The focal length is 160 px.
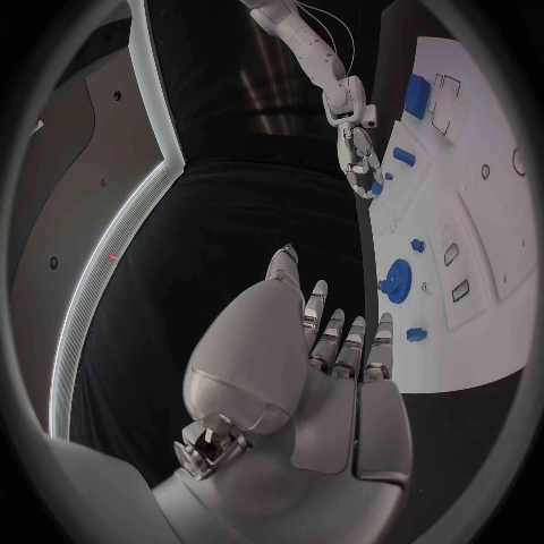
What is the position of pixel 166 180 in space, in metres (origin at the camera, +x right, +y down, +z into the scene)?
(-0.718, -0.485, 0.799)

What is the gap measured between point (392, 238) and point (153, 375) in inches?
32.47

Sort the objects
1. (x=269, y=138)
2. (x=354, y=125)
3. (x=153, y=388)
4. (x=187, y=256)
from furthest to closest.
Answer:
(x=269, y=138) > (x=187, y=256) > (x=153, y=388) > (x=354, y=125)

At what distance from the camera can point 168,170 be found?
30.56 inches

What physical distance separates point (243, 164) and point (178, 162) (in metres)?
0.438

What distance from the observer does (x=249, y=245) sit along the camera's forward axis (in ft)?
2.163

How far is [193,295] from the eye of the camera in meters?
0.574

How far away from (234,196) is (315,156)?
2.031 feet

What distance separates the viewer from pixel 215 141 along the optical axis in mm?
783

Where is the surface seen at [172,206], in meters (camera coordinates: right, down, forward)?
(-0.614, -0.317, 0.776)

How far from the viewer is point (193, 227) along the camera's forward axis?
70.6cm

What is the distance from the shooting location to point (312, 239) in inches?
25.99

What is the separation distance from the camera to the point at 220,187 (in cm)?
81.1

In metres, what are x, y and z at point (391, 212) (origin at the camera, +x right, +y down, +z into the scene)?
(0.241, -0.100, 0.257)

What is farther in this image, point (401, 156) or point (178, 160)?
point (178, 160)

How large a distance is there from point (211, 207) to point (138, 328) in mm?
593

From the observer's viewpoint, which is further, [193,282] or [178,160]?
[178,160]

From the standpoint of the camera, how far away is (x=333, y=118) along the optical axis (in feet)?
0.848

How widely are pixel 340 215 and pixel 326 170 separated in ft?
1.336

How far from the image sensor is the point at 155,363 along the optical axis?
46.0 cm

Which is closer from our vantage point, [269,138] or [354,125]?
[354,125]

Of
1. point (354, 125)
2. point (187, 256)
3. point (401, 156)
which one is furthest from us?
point (187, 256)

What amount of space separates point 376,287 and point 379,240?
8.6 cm
